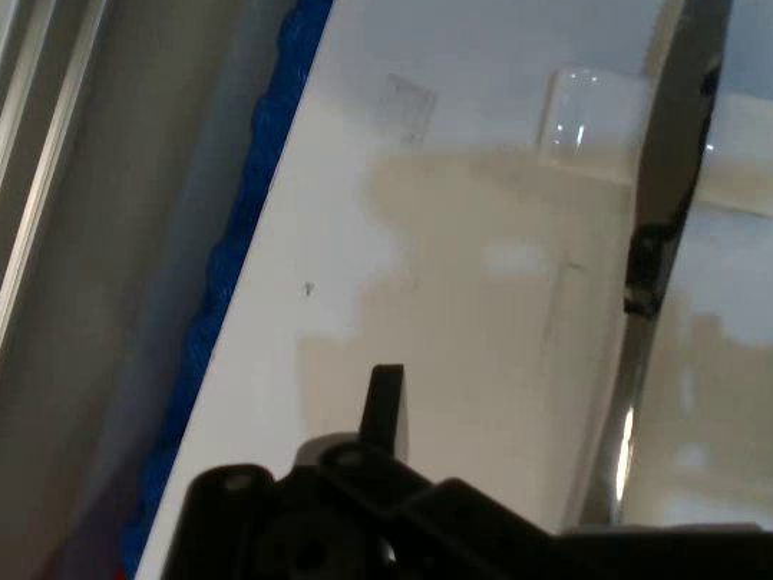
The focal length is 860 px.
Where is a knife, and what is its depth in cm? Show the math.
Position in the image: (687, 83)
Edges: (636, 200), (688, 211)
Size in the image = √((688 − 636)² + (211 − 200)²) = 53 px
True size ≈ 1.4 cm
Distance = focal length × true size ÷ size in the image = 860 × 1.4 ÷ 53 = 22.7 cm
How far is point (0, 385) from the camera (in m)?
0.439
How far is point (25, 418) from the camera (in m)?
0.577
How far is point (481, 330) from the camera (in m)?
0.280
